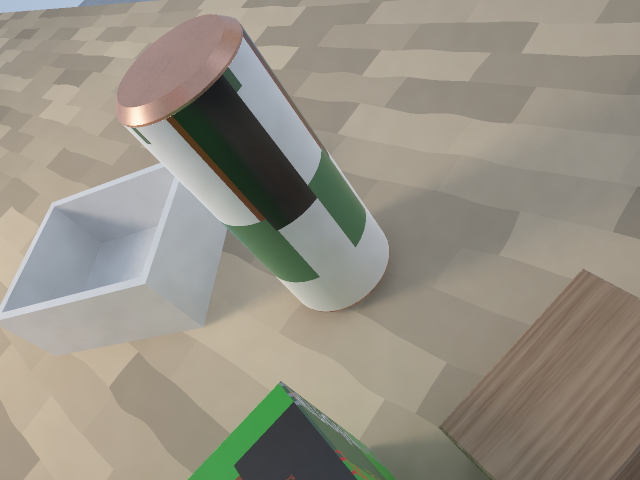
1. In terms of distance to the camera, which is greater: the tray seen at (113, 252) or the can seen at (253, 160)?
tray
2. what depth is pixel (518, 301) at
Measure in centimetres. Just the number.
22.4
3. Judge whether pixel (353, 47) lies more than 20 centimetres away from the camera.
yes
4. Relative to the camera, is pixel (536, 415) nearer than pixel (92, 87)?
yes
